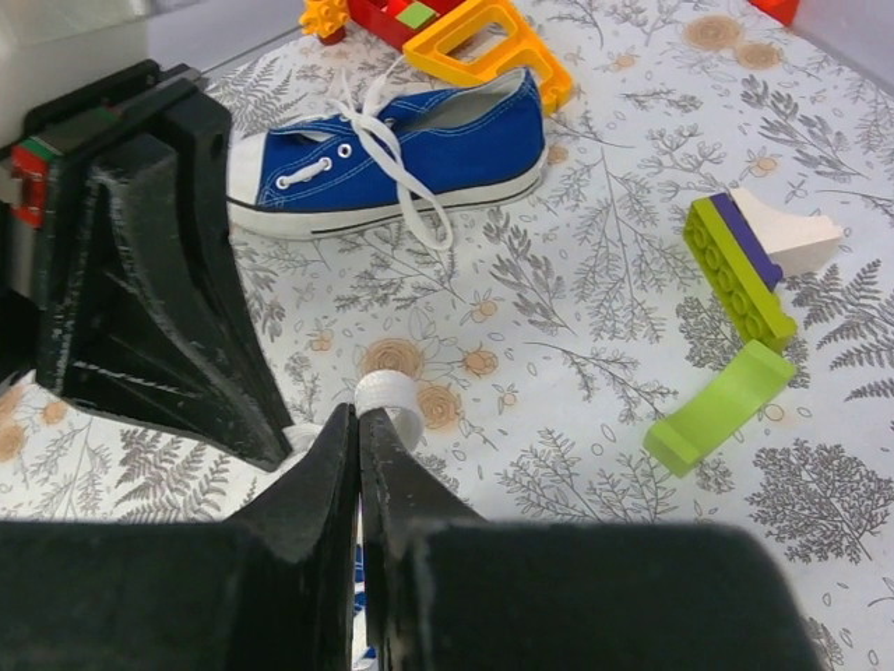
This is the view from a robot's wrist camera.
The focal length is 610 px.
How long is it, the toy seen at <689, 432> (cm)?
It's 7.9 centimetres long.

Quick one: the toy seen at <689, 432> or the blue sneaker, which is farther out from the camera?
The farther one is the blue sneaker.

